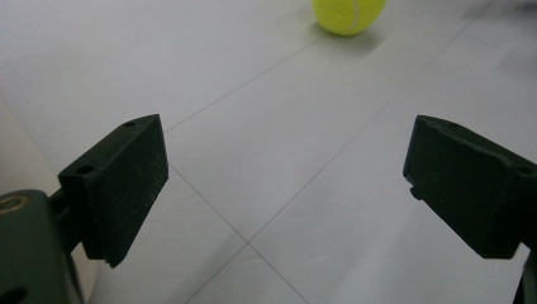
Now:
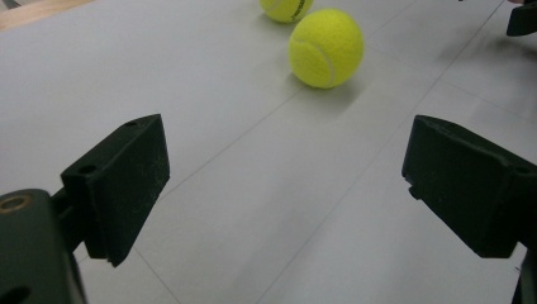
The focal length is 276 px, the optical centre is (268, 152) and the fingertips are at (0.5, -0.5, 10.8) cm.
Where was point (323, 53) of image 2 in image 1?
out of view
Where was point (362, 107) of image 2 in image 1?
[384, 52]
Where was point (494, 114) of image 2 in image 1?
[518, 64]
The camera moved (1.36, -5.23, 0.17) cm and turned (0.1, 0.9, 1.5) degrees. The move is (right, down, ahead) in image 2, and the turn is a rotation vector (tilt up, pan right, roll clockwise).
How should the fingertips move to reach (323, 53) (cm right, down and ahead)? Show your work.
Match in image 1: out of view, so can't triangulate
Depth ≈ 22.0 cm
Right of the camera = (x - centre x) × depth / focal length = (323 - 268) × 22.0 / 276 = 4.4 cm
Down from the camera = (y - centre y) × depth / focal length = (53 - 152) × 22.0 / 276 = -7.9 cm
Offset = (right, down, depth) - fingertips = (4.4, -7.9, 22.0) - (0.5, -0.5, 10.8) = (3.9, -7.4, 11.2) cm
Between the fingers? no
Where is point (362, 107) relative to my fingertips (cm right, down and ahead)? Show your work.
Match in image 1: (384, 52)
Lens distortion: small
Without the rotation = (384, 52) rotated by (-0.1, -0.9, -1.5) degrees = (376, 50)
Parallax in y = 50 - 107 = -57 px
Pixels from centre = 50 - 152 = -102 px
Depth = (focal length × move down - pixels from centre × move ahead) / parallax = (276 × (-5.23) - (-102) × 0.17) / (-57) = (-1443.48 - (-17.34)) / (-57) = -1426.14 / (-57) = 25.0 cm
Right of the camera = (x - centre x) × depth / focal length = (362 - 268) × 25.0 / 276 = 8.5 cm
Down from the camera = (y - centre y) × depth / focal length = (107 - 152) × 25.0 / 276 = -4.1 cm
Offset = (right, down, depth) - fingertips = (8.5, -4.1, 25.0) - (0.5, -0.5, 10.8) = (8.0, -3.6, 14.2) cm
Between the fingers? no
